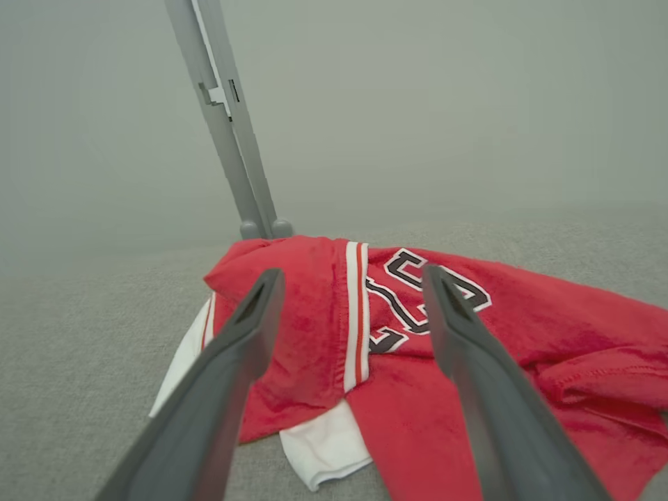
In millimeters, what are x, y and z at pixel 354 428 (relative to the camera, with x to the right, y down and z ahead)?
(11, 95, 183)

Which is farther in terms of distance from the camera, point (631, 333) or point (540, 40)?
point (540, 40)

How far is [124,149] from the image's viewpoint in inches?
25.29

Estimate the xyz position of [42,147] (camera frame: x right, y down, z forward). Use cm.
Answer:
(-55.1, -19.5, 63.9)

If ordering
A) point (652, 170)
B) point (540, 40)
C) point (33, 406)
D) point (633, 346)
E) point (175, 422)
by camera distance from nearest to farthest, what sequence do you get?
point (175, 422), point (633, 346), point (33, 406), point (540, 40), point (652, 170)

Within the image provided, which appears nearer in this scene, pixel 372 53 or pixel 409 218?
pixel 372 53

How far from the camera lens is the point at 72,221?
730 millimetres

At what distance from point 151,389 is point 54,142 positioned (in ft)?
2.103

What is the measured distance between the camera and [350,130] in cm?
60.6

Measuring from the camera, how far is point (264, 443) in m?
0.188

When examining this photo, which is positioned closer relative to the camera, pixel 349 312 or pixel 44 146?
pixel 349 312

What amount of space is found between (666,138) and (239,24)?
770 mm

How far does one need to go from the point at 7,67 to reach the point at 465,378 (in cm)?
83.0

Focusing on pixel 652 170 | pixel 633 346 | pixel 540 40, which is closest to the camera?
pixel 633 346

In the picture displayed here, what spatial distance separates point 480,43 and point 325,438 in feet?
1.941

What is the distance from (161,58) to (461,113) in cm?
51.0

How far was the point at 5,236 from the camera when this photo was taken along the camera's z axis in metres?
0.751

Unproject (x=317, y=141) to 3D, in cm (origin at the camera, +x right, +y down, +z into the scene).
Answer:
(-2.8, -19.6, 61.8)

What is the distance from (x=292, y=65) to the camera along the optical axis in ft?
1.809

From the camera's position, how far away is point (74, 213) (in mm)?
719

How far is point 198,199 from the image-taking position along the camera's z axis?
69.9 cm

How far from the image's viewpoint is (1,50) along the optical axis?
0.545 m

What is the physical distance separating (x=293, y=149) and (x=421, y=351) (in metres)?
0.508
